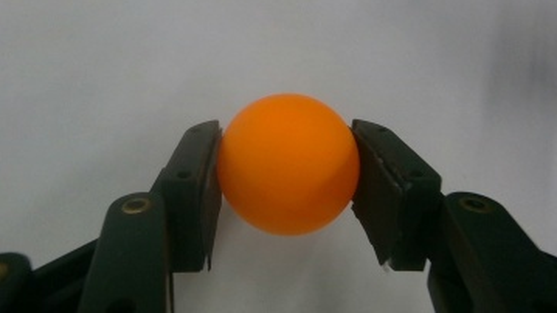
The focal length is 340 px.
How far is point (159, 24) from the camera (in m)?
0.164
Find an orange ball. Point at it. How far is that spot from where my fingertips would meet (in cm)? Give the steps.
Where the fingertips would meet: pixel (281, 149), depth ≈ 11.4 cm
Orange ball: pixel (287, 163), depth ≈ 7.1 cm
Forward = object depth - fingertip depth = 7.1 - 11.4 = -4.3 cm
Right of the fingertips ≈ -0.2 cm
Down from the fingertips ≈ 0.0 cm
Total distance = sqrt(forward^2 + right^2 + down^2) = sqrt((-4.3)^2 + (-0.2)^2 + 0.0^2) = 4.3 cm
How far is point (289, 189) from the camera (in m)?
0.072
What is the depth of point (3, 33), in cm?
14.1
